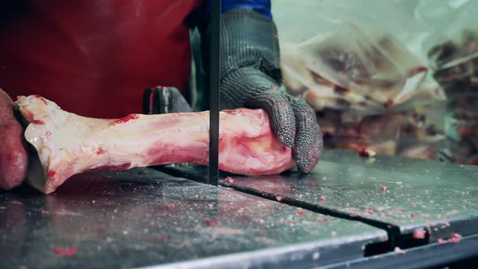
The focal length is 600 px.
the gray mesh glove seen at (264, 83) z distance from camera = 0.723 m
Euclidean the gray mesh glove seen at (264, 83)–the plastic bag seen at (354, 69) = 0.425 m
